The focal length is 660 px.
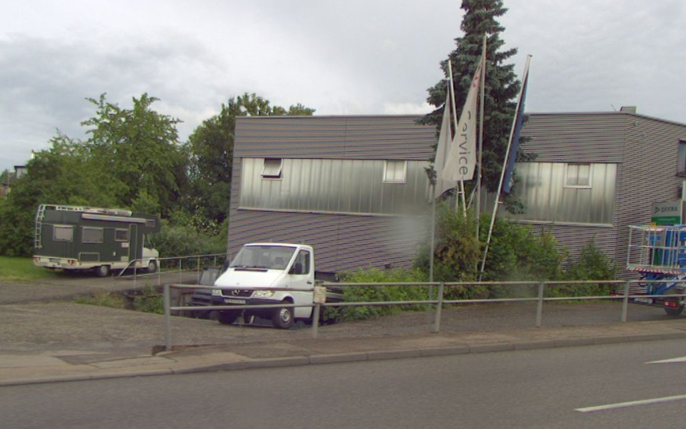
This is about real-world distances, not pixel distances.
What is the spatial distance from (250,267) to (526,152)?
13295 mm

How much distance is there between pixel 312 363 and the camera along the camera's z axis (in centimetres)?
841

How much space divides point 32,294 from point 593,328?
1438 centimetres

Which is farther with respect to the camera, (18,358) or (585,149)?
(585,149)

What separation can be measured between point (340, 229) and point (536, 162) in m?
8.73

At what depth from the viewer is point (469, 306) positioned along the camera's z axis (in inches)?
744

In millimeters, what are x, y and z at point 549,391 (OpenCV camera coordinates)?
(2217, 1852, 7337)

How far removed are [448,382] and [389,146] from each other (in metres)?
23.2

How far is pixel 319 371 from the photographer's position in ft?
26.0

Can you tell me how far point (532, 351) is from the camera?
10335 mm

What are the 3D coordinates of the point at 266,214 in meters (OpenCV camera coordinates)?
(-3.77, -0.01, 31.63)

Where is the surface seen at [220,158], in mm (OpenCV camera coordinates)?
(-10271, -4517, 54692)

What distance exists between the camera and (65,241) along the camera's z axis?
2632 centimetres

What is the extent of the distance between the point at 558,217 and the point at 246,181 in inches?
559

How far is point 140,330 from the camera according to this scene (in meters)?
12.2

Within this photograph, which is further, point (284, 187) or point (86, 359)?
point (284, 187)

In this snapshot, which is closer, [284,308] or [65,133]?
[284,308]

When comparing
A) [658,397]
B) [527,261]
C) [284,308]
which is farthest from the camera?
[527,261]

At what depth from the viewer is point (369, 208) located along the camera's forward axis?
30224mm

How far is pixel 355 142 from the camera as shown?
101 feet

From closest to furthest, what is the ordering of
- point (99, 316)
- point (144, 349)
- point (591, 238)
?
1. point (144, 349)
2. point (99, 316)
3. point (591, 238)

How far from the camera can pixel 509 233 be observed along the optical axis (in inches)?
872

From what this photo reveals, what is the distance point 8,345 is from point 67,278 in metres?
14.7
